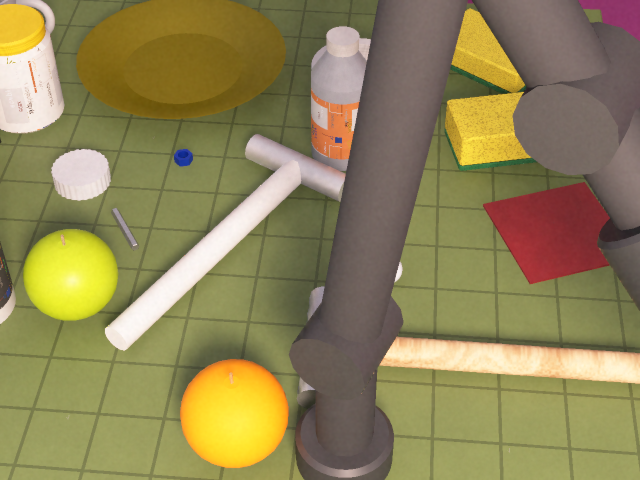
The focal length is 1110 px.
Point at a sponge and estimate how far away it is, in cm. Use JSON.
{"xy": [484, 132], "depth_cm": 106.7}
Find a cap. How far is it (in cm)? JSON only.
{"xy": [81, 174], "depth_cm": 105.9}
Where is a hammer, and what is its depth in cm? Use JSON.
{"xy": [227, 233], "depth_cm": 99.4}
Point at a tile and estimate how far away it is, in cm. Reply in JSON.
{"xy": [551, 231], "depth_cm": 102.6}
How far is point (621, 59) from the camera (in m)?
0.569
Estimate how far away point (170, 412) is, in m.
0.884
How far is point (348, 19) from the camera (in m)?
1.275
